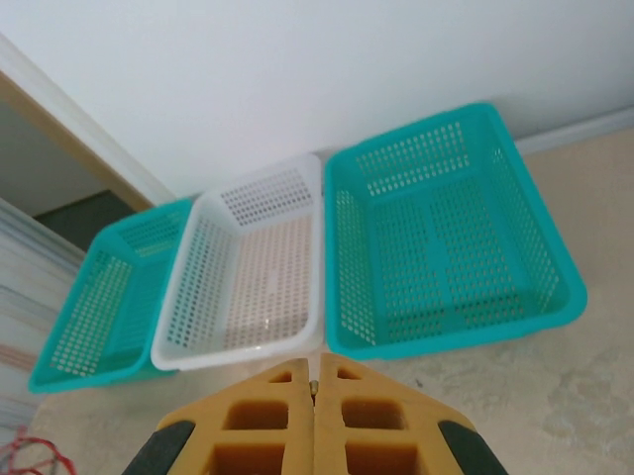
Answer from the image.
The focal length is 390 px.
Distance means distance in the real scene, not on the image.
**Distance, point [426, 420] to point [489, 213]?**
21.9 inches

**Where along the depth axis is point [536, 459], counting from the camera?**
15.1 inches

**Estimate the distance that separates point [100, 442] and point [446, 114].**
30.0 inches

**Distance between point [167, 281] and point [536, 459] please**
21.5 inches

